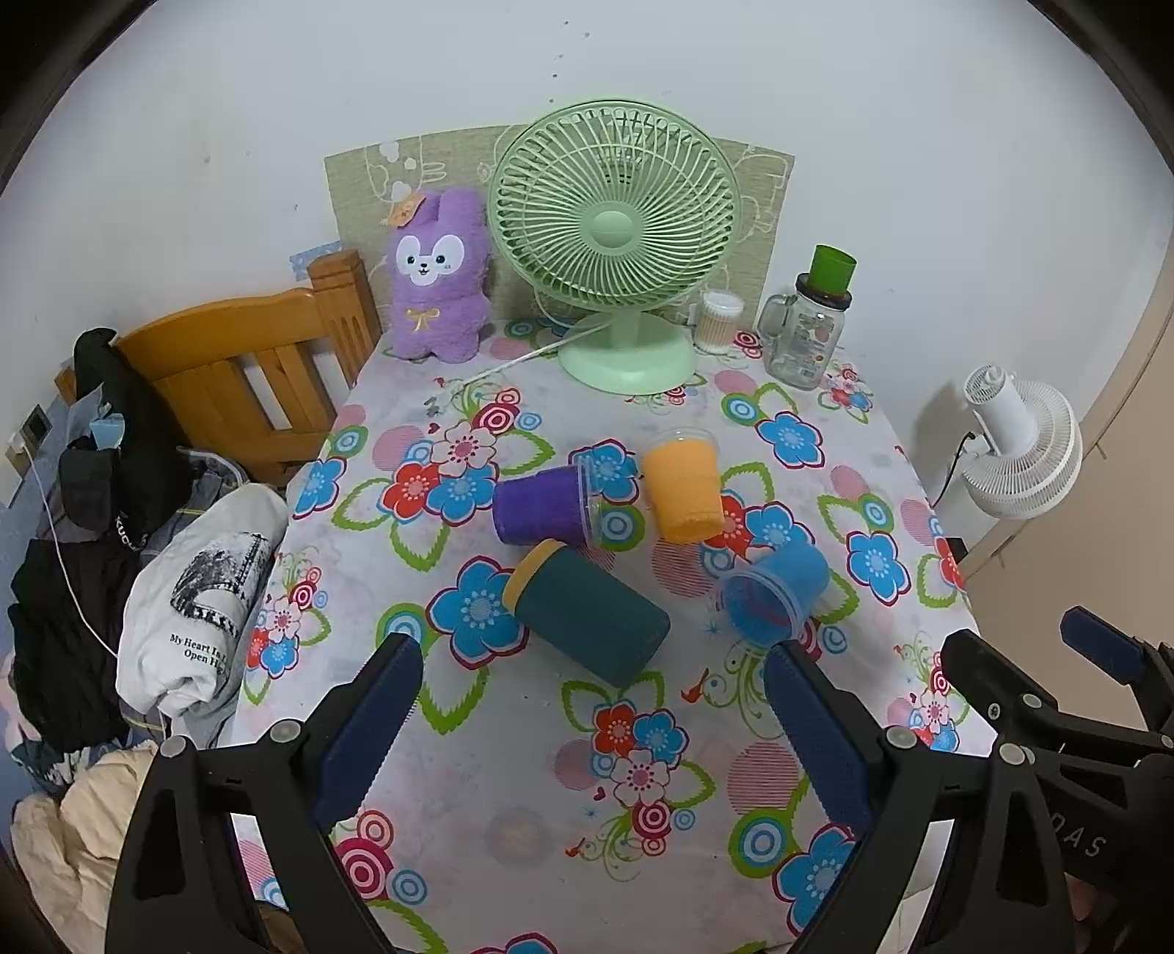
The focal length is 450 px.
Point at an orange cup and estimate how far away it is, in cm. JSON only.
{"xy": [682, 478], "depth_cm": 36.1}
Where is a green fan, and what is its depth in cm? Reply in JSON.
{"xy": [613, 200], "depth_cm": 29.4}
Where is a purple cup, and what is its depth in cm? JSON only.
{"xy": [548, 505], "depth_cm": 33.9}
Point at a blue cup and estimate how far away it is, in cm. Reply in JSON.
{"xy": [768, 617], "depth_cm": 32.3}
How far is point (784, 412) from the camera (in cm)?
50.5
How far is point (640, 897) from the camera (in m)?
0.220
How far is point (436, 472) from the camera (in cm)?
43.3
